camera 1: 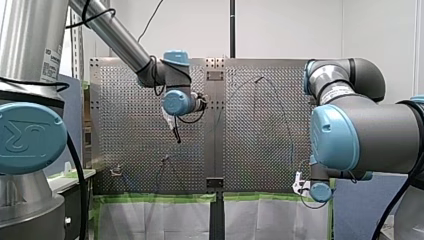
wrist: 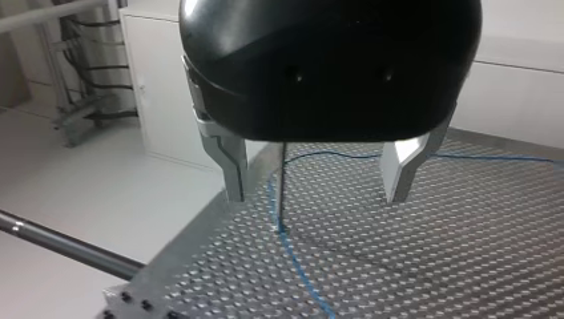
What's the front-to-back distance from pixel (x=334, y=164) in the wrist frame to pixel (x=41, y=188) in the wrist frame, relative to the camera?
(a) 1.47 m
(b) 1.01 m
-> (b)
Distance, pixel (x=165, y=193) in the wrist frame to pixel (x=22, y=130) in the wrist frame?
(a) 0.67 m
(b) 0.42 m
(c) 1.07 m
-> (c)
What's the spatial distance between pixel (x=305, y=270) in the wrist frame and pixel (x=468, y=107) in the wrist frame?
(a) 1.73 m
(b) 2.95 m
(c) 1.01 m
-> (c)
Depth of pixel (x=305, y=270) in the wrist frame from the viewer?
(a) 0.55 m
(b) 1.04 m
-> (a)
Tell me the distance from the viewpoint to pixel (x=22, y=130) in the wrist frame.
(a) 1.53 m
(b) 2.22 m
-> (b)
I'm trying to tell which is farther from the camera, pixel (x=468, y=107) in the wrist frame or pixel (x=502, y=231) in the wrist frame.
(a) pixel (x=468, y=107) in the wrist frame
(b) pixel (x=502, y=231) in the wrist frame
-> (a)
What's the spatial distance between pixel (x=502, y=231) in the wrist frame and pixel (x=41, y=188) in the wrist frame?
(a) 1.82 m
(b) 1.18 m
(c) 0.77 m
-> (a)
